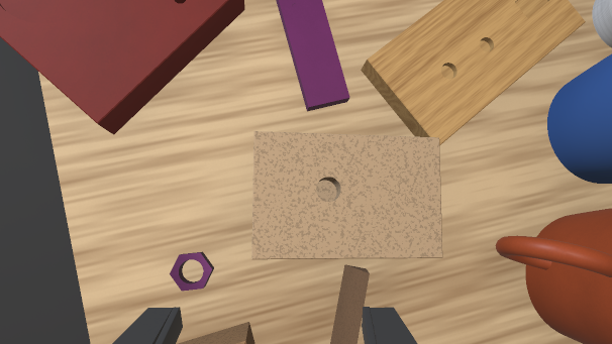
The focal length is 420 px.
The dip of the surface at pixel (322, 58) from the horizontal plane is 0 degrees.
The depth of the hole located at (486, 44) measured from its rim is 0.4cm.
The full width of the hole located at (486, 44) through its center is 0.9cm.
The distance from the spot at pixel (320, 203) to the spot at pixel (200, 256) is 7.3cm.
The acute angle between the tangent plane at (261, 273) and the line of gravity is 90 degrees.
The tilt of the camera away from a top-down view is 10 degrees.
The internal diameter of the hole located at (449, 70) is 1.0cm.
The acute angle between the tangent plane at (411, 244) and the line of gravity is 90 degrees.
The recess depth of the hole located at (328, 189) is 1.3cm.
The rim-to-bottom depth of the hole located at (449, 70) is 0.5cm.
